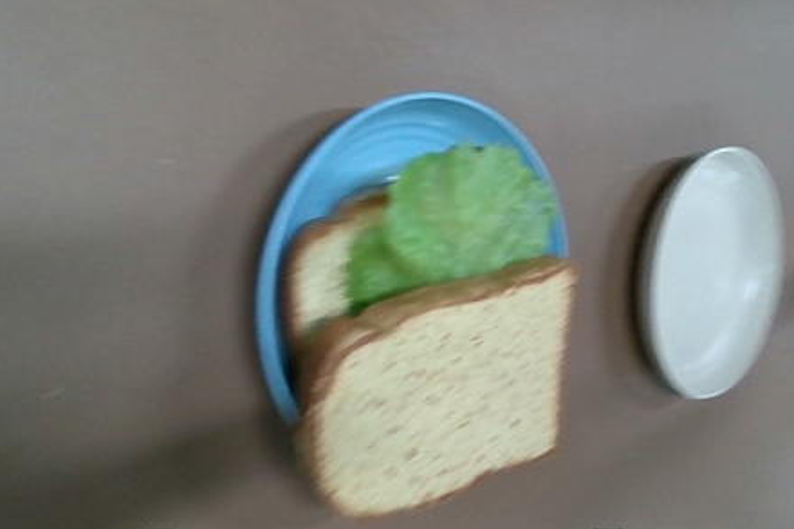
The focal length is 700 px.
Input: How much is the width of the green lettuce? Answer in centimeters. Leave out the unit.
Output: 6.1
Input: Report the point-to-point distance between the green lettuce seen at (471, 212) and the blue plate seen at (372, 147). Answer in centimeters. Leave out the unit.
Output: 5.9
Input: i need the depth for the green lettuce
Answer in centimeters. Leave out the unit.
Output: 33.8
